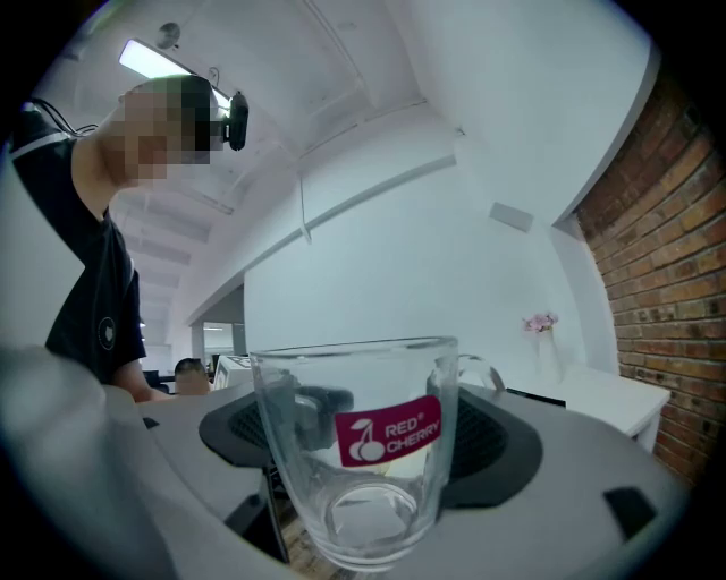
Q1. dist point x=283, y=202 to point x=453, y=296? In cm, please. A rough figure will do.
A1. Best guess: 175 cm.

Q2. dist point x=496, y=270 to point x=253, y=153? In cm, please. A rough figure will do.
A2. Best guess: 269 cm.

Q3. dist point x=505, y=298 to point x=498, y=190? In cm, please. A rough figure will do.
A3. Best guess: 56 cm.

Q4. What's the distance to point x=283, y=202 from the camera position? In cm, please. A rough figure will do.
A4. I'd estimate 155 cm.

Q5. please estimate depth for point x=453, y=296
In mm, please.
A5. The depth is 840 mm.

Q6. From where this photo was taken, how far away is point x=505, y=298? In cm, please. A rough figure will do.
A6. Point x=505, y=298 sits about 72 cm away.

